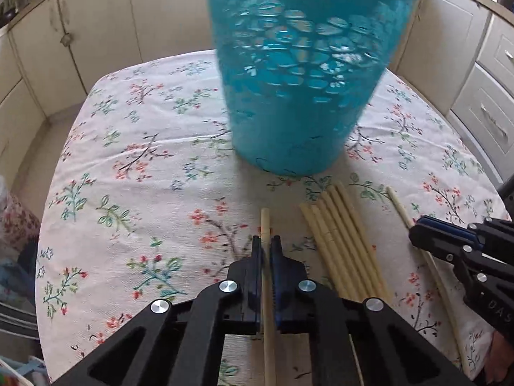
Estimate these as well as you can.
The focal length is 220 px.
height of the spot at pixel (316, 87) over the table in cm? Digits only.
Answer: 7.9
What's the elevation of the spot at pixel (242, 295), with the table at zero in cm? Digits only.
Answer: 4.3
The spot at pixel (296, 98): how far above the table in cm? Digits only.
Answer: 7.0
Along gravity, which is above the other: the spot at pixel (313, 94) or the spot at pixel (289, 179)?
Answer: spot at pixel (313, 94)
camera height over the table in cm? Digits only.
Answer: 13.1
